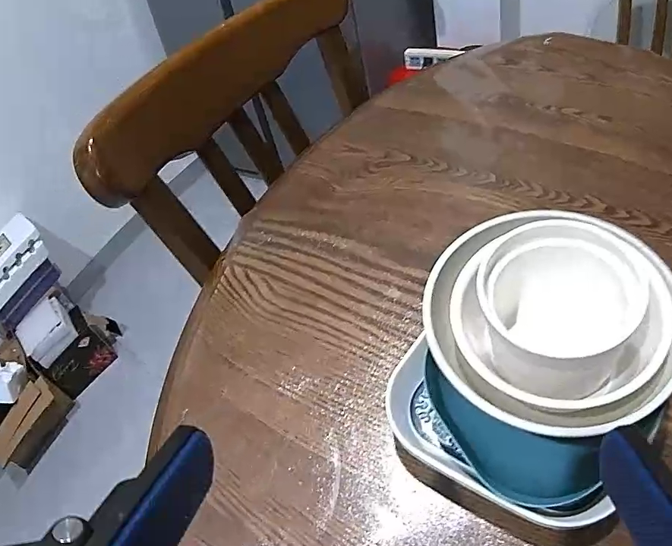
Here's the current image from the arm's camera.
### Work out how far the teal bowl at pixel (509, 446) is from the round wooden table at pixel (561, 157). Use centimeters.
I'd say 29.9 centimeters.

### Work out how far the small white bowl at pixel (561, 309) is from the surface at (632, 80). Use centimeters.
I'd say 43.9 centimeters.

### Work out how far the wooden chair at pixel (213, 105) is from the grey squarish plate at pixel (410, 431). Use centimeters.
I'd say 39.0 centimeters.

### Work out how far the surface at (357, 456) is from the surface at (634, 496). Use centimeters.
I'd say 19.0 centimeters.

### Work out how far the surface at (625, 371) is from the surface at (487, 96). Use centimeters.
I'd say 39.1 centimeters.

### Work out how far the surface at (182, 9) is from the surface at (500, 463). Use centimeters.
I'd say 161.1 centimeters.

